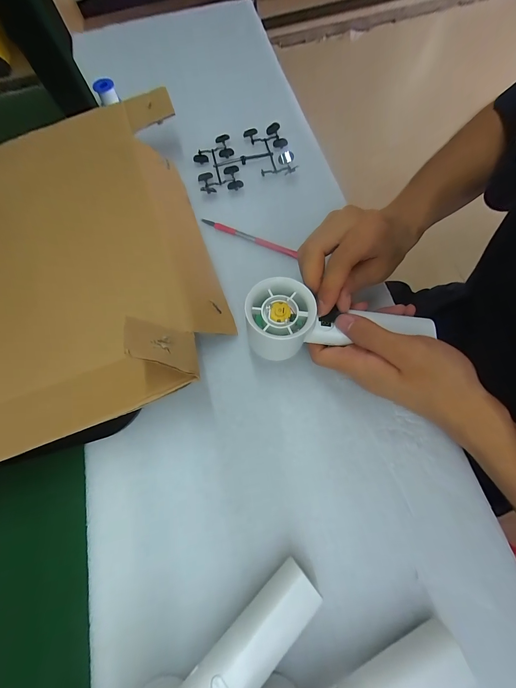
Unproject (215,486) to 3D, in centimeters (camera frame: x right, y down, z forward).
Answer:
(-3.7, 12.3, 23.5)

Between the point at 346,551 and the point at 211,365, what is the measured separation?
0.19m

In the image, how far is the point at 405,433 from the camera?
24.0 cm

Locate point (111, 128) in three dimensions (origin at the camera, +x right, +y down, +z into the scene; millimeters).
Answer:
(-169, -249, 314)

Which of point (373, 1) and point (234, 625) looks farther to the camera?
point (373, 1)

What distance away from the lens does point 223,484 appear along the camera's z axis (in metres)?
0.23

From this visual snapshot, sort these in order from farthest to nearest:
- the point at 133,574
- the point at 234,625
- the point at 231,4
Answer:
the point at 231,4
the point at 133,574
the point at 234,625

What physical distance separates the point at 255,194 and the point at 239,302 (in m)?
0.15

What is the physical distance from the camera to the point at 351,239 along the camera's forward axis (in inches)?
8.13

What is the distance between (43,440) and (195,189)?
0.32 meters

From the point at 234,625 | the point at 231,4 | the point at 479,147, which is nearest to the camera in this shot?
the point at 234,625

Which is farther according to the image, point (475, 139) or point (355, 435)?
point (475, 139)

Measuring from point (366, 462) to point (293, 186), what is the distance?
1.055 feet

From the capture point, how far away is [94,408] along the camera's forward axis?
197 millimetres

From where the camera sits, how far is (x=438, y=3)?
1.59 metres

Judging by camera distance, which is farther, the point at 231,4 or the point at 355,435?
the point at 231,4

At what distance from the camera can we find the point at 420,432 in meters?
0.24

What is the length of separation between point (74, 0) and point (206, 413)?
2514 mm

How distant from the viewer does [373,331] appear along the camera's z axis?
7.88 inches

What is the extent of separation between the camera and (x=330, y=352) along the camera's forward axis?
0.23 meters

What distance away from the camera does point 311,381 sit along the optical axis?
0.857ft

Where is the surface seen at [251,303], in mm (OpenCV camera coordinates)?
(-6, -33, 218)

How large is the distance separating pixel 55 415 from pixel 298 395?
197mm
